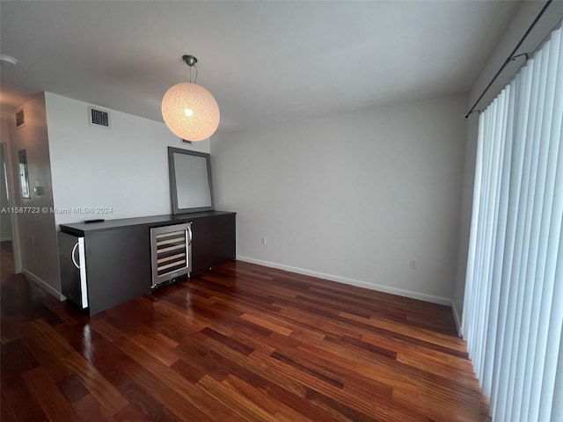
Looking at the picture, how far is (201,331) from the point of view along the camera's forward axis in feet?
6.70

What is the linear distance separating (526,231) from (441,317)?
1.74m

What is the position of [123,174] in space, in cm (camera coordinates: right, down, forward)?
(-222, -51, 307)

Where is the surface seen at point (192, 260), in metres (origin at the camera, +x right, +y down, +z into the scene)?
(-1.34, 0.75, 3.29)

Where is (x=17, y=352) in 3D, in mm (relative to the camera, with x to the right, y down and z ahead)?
(-2112, 1128, 1748)

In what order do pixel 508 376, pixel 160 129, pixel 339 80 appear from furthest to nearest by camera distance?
1. pixel 160 129
2. pixel 339 80
3. pixel 508 376

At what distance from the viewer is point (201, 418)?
1.26 meters

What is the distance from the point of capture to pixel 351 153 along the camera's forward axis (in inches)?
118

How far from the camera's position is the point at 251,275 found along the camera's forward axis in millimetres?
3432

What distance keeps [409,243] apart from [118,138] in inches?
161

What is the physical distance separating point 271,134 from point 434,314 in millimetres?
3243

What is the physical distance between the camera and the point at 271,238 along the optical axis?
3771 mm

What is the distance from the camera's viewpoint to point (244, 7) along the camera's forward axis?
49.1 inches

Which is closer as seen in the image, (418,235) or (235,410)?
(235,410)

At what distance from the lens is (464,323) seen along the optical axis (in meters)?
1.98

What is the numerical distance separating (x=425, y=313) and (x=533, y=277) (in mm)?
1728

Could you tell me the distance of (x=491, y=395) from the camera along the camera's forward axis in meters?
1.30

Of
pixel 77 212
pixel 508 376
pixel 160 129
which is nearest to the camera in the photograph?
pixel 508 376

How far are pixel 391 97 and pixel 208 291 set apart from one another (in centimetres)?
324

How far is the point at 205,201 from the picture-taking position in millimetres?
4141

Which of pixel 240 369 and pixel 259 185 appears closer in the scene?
pixel 240 369

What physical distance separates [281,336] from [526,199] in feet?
6.36
